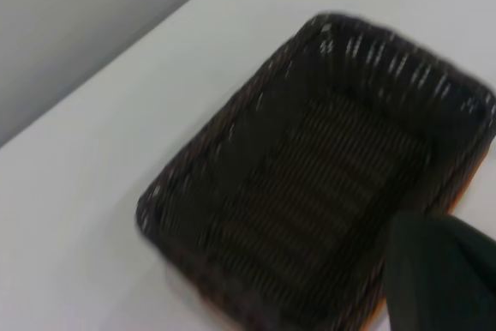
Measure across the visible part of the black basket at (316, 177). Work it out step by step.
Real size: about 30.9 cm
Opposite edges: (218, 308), (419, 46)
Size in the image = sqrt((419 - 218)^2 + (308 - 46)^2) = 330 px
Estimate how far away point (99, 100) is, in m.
0.665
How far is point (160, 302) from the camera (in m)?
0.507
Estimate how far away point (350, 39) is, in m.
0.553
